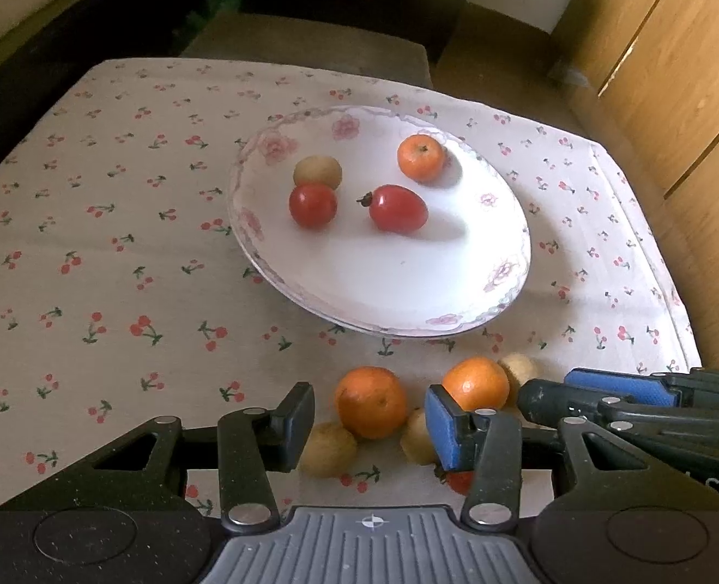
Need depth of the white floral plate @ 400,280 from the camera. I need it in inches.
9.4in.

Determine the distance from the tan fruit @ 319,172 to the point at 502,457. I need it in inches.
8.0in.

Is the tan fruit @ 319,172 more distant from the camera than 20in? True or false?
False.

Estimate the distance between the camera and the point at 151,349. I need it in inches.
7.4in.

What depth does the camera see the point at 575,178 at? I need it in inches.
13.9in.

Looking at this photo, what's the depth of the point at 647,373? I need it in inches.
9.8in.

